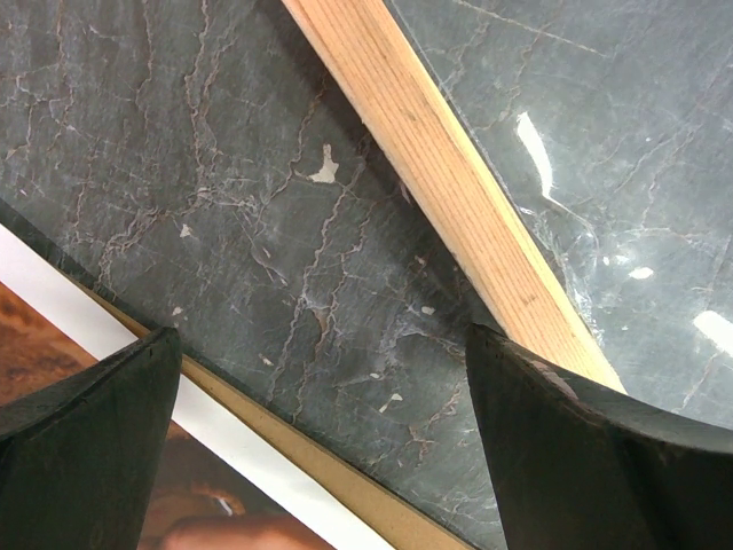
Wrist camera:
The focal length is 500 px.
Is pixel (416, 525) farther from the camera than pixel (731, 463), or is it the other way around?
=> Pixel (416, 525).
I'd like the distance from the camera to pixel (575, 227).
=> 14.4 centimetres.
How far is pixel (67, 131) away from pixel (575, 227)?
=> 14.8 centimetres.
